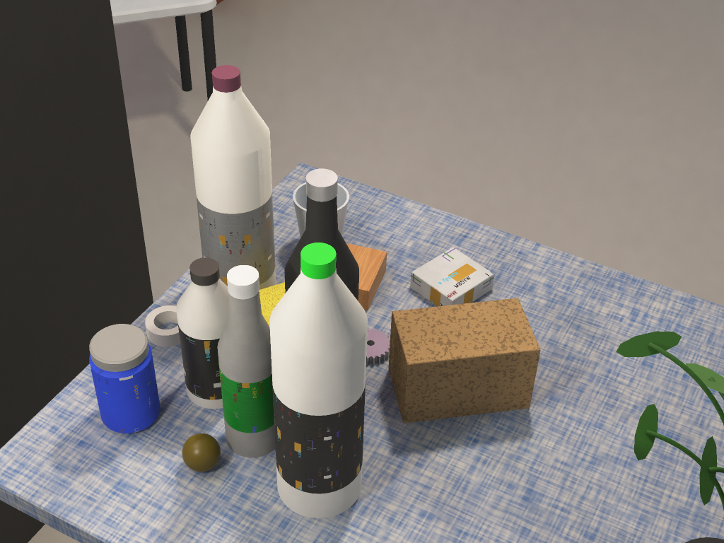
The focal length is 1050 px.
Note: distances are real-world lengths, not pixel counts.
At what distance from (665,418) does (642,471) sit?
3.38 inches

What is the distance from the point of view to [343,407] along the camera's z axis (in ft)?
3.150

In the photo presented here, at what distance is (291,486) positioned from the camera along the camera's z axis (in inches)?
40.86

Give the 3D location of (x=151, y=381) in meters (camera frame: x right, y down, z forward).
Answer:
(-0.223, 0.116, 1.108)

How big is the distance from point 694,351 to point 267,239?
0.527 meters

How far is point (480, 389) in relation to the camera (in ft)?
3.742

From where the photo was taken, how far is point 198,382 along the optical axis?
1.142 meters

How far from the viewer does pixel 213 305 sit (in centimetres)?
108.2

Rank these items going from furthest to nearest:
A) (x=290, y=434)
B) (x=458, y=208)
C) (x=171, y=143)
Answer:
(x=171, y=143)
(x=458, y=208)
(x=290, y=434)

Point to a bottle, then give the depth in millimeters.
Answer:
(319, 388), 933 millimeters

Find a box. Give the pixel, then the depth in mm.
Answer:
[462,360], 1105 mm

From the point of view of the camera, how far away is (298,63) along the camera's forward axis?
3122mm

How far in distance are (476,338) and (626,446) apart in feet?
0.666

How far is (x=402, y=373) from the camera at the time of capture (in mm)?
1128

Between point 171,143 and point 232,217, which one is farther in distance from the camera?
point 171,143

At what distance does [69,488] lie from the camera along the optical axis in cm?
107.9

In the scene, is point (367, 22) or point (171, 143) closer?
point (171, 143)

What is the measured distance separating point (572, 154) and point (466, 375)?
177.8cm

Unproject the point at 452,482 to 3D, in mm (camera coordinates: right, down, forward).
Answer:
(95, 221, 1096)
